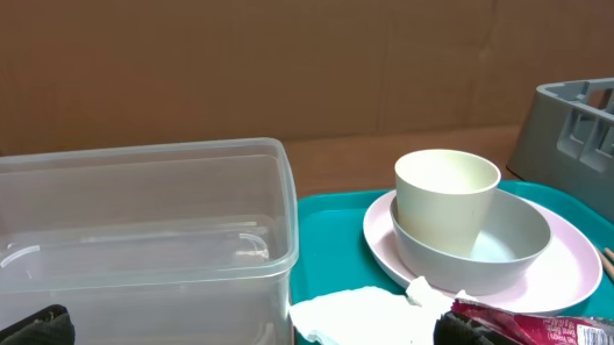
### If you traced a finger across the picture starting from its left side, would it hit the red sauce packet seen at <578, 342> after the white cup?
yes

### If I tell a helper to swap the white cup with the red sauce packet seen at <578, 342>, in which direction would they carry the white cup across the image, left or right?
right

### Picture a shutter sliding down over the image from the top. Which gets covered first: the red sauce packet seen at <578, 342> or the white cup?
the white cup

